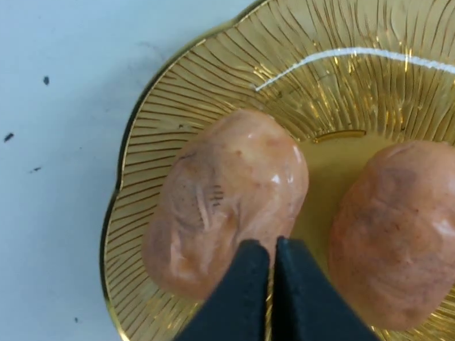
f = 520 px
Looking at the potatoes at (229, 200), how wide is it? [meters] 0.056 meters.
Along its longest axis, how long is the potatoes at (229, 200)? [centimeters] 8.4 centimeters.
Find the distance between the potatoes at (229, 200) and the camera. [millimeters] 199 millimeters.
